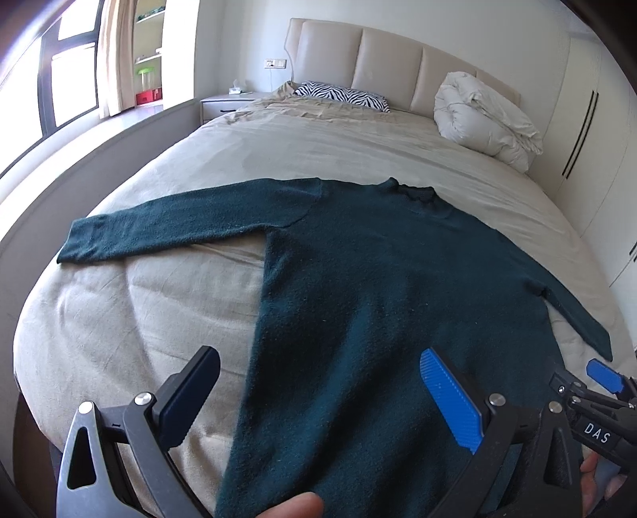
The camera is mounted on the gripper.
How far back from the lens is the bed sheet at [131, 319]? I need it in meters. 0.178
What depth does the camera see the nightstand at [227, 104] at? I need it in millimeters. 1427
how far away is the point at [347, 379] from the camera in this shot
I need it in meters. 0.177
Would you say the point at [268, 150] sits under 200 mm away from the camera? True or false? false
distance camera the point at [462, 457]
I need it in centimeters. 13.5
